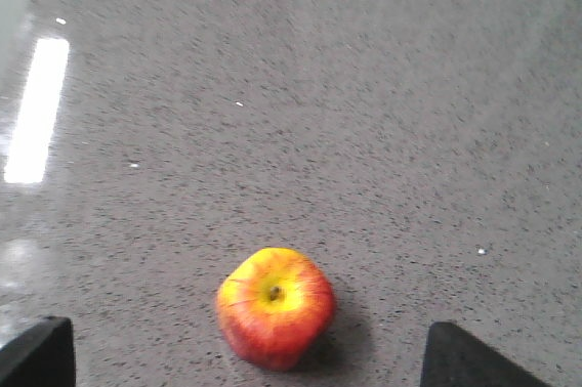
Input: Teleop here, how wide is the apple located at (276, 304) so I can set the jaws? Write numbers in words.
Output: two inches
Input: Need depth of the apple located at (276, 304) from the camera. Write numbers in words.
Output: eleven inches
